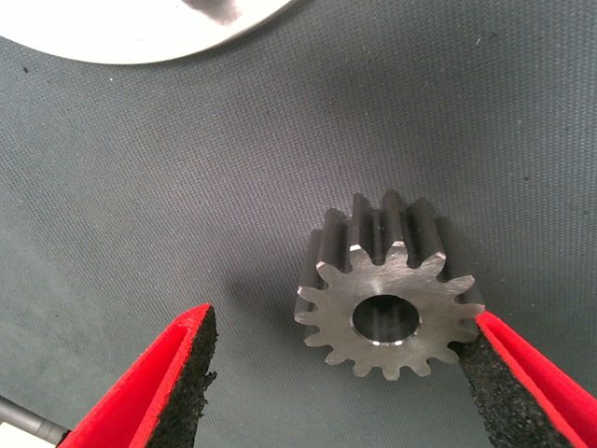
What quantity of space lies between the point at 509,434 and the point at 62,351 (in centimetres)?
15.8

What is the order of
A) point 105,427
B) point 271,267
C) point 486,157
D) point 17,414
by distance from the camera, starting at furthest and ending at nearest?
point 17,414 → point 271,267 → point 486,157 → point 105,427

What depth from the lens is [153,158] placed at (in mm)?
94

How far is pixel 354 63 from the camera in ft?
0.250

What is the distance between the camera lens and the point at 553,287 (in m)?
0.097

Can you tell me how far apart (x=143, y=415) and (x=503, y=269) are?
0.093 m

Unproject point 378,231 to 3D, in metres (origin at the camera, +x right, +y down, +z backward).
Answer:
(0.018, 0.000, -0.081)

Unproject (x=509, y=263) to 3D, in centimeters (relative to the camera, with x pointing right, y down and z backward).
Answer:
(5.6, 0.9, -9.6)

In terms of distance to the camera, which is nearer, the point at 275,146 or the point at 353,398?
the point at 275,146

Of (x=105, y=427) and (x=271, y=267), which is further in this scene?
(x=271, y=267)

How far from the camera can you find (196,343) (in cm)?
8.3

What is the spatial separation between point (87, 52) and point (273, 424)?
0.475 ft

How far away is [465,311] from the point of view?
7.5 cm

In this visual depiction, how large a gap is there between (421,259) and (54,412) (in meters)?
0.192

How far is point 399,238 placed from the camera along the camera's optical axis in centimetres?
7.0

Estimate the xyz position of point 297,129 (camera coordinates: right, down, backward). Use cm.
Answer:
(-0.1, -2.4, -8.6)

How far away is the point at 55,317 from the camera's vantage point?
0.135m

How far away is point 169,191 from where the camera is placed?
3.90 inches

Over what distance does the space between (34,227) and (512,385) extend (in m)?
0.136

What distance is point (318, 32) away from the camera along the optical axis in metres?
0.074

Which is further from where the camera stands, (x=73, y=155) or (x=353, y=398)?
(x=353, y=398)

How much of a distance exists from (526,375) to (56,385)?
183 mm

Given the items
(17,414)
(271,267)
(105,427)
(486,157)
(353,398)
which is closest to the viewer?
(105,427)
